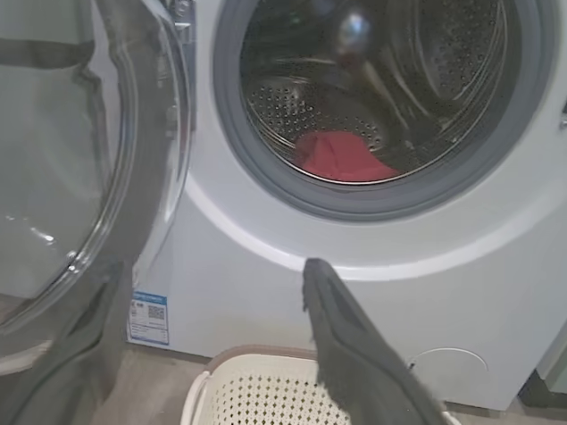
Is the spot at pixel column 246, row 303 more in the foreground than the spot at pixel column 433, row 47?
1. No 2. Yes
2
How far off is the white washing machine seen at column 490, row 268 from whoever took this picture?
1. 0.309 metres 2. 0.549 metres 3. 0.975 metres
2
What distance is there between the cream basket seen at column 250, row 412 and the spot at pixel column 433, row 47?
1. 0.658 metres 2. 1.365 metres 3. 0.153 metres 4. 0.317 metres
1
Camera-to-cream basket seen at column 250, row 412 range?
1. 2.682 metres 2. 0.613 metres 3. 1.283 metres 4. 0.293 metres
2
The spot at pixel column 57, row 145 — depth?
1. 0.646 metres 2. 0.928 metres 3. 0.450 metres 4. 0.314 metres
4
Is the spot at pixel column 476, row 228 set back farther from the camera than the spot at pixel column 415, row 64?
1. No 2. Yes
1
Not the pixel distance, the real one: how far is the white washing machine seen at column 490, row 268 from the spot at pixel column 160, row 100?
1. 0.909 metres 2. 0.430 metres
2
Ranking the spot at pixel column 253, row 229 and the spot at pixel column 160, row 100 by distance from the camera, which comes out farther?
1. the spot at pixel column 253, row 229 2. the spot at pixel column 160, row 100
1
